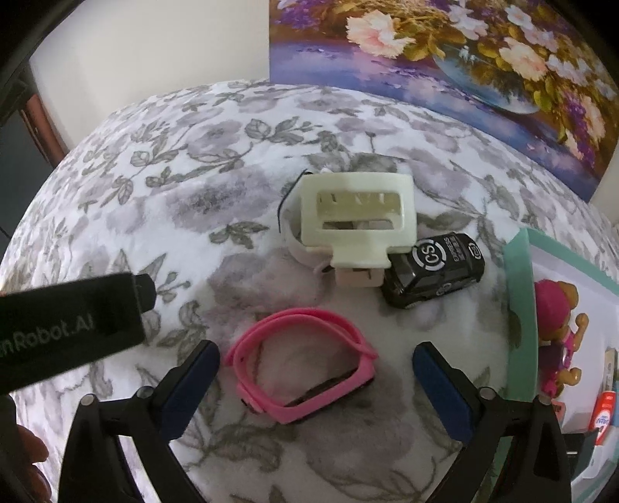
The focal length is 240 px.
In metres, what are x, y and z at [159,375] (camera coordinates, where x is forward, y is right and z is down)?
(0.104, -0.087, 0.058)

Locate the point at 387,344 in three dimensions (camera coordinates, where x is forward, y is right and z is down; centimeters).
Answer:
(11.4, 3.8, 3.7)

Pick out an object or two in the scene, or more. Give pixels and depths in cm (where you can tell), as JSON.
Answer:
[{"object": "pink hat", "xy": [552, 303]}, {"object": "teal-rimmed tray", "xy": [517, 310], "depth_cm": 10.7}, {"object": "black toy car", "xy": [435, 269], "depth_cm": 10.4}, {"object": "cream plastic clip", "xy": [356, 221]}, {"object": "flowered blanket", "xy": [217, 201], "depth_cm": 15.5}, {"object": "pink wristband", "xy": [306, 368], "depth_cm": 10.9}]

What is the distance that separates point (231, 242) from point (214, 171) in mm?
80

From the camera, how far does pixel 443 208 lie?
153mm

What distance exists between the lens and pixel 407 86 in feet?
0.741

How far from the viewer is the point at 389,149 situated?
18.5cm

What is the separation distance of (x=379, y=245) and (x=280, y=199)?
0.087 metres

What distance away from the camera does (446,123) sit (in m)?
0.222

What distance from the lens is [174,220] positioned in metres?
0.150

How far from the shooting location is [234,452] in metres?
0.089

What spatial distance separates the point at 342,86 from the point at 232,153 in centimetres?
20.2

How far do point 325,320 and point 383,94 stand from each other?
1.016 feet

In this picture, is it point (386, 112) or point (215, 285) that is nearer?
point (215, 285)

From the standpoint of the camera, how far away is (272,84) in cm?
27.1

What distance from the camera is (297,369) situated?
0.358ft

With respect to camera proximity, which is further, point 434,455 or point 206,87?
point 206,87

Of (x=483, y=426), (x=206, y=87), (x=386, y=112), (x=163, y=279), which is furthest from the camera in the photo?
(x=206, y=87)
